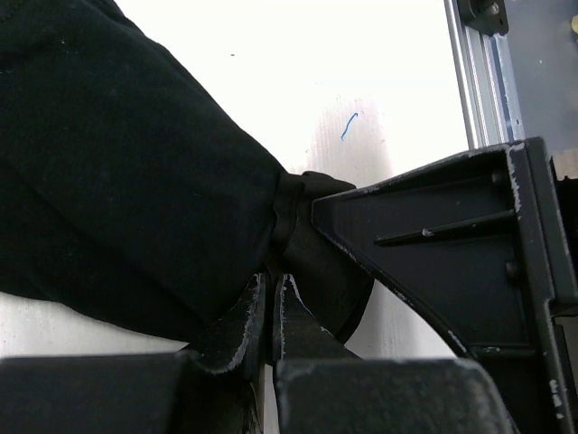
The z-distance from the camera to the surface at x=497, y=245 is 4.6 inches.
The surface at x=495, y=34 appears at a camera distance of 13.0 inches.
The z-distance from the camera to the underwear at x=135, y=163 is 5.0 inches.
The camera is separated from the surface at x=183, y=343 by 5.4 inches.
